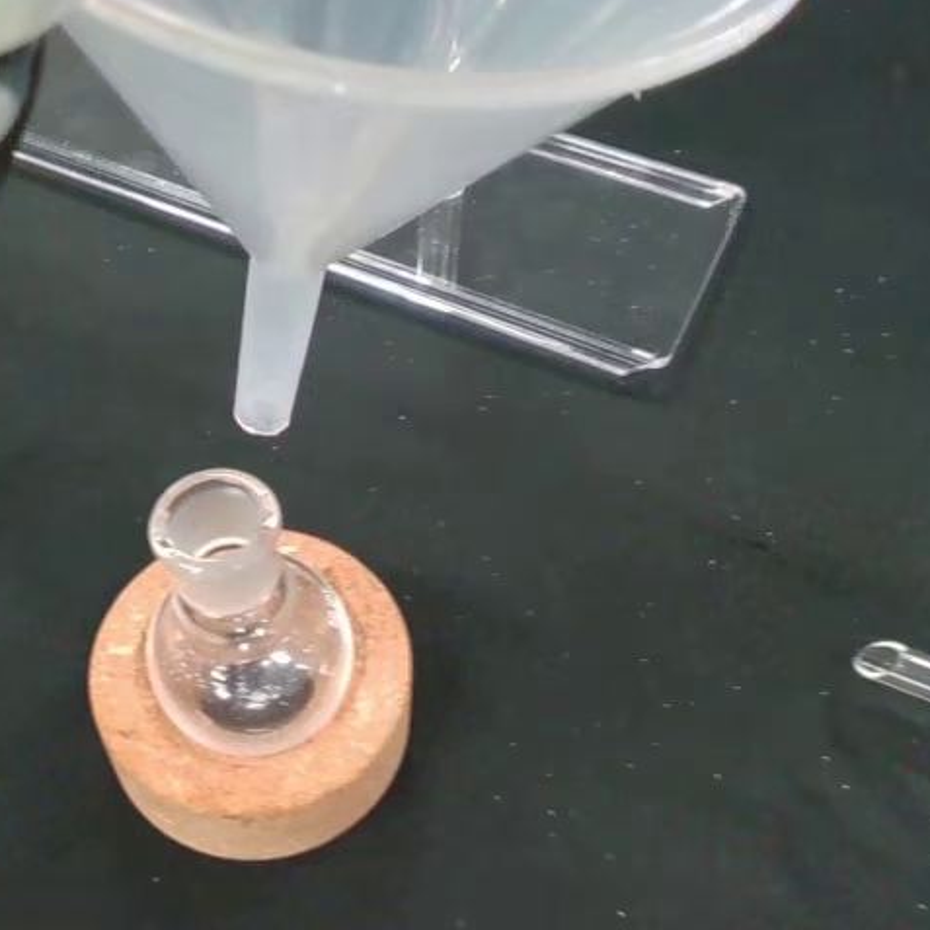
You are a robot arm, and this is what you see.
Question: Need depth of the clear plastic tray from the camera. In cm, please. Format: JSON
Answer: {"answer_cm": 41.7}

